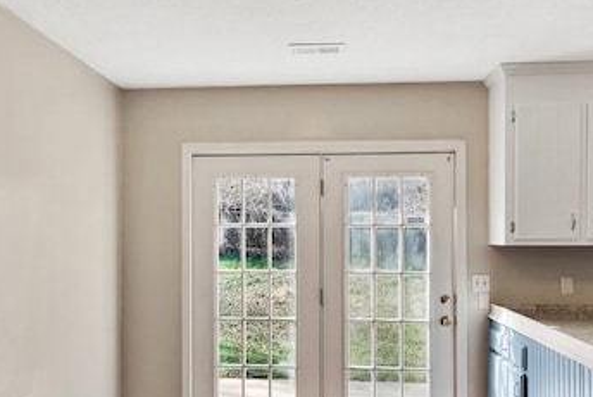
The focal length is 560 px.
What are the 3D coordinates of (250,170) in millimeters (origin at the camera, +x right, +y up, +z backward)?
(-301, 178, -3693)

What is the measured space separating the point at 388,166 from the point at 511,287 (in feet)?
3.55

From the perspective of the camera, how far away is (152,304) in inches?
144

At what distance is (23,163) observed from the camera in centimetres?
254

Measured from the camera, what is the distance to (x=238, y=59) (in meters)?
3.16

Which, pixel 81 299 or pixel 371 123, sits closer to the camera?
pixel 81 299

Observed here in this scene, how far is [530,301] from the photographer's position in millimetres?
3445

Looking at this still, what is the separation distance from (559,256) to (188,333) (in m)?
2.40

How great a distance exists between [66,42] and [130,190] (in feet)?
3.68

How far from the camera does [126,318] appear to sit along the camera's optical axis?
3666mm

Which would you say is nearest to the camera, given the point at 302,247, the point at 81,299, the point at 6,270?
the point at 6,270

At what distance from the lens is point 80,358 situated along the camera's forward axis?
3017mm

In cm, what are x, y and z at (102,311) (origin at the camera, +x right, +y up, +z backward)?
(-119, -69, -335)

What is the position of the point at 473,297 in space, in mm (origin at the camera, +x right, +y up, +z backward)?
(1117, -632, -3488)

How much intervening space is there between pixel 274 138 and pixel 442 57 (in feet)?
3.76

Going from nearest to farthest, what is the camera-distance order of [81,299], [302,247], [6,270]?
1. [6,270]
2. [81,299]
3. [302,247]

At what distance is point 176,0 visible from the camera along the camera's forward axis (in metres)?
2.40

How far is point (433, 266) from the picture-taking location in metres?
3.56

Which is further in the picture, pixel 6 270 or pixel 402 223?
pixel 402 223

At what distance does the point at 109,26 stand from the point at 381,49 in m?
1.35

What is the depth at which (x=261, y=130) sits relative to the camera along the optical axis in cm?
370

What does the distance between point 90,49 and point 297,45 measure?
1.08 metres

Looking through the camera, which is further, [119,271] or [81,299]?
[119,271]
